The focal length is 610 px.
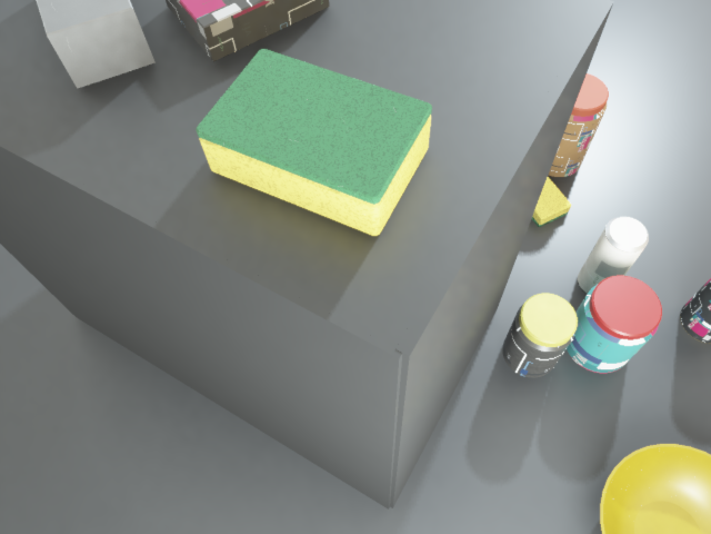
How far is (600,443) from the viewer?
764mm

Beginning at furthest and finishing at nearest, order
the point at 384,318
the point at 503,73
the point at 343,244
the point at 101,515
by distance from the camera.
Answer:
the point at 101,515, the point at 503,73, the point at 343,244, the point at 384,318

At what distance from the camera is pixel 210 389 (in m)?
0.736

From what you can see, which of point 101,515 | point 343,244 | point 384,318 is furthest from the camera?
point 101,515

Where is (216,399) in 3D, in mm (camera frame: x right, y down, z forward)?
(-179, 171, 780)

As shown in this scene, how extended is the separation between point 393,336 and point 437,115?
6.02 inches

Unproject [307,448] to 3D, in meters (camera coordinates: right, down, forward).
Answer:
(-0.056, 0.209, 0.698)

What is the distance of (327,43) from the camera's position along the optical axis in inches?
16.44

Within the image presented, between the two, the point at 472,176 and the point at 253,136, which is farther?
the point at 472,176

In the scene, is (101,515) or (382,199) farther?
(101,515)

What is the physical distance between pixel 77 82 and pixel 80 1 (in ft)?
0.165

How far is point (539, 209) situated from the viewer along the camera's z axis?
35.94 inches

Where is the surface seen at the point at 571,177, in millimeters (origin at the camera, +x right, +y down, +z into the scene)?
(345, -143, 970)

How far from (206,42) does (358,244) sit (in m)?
0.181

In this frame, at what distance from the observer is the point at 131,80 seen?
0.407m

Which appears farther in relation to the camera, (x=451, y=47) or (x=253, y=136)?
(x=451, y=47)

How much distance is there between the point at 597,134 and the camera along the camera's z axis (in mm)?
1013

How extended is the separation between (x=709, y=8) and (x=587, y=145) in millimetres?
512

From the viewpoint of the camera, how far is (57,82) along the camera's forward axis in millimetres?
408

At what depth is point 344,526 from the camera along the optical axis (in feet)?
2.383

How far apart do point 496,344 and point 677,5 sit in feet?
2.660

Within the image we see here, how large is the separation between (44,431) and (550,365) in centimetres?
66.2

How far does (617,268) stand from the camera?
0.786 metres
